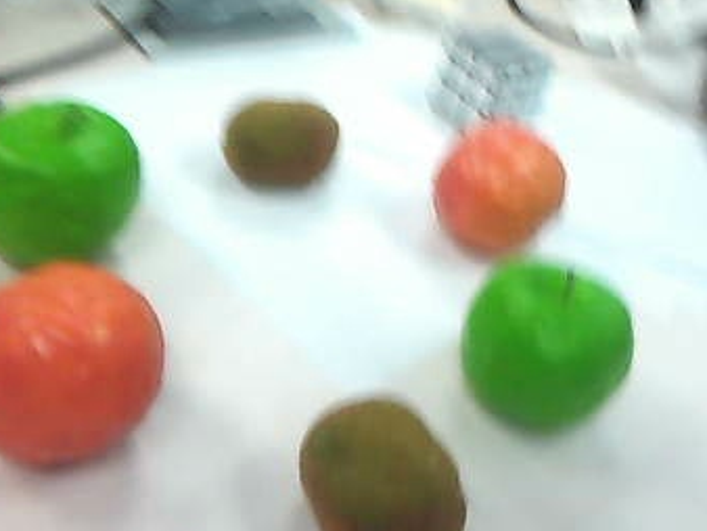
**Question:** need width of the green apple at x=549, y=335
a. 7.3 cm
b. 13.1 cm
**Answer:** a

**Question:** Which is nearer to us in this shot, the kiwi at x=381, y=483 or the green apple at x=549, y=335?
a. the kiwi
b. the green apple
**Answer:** a

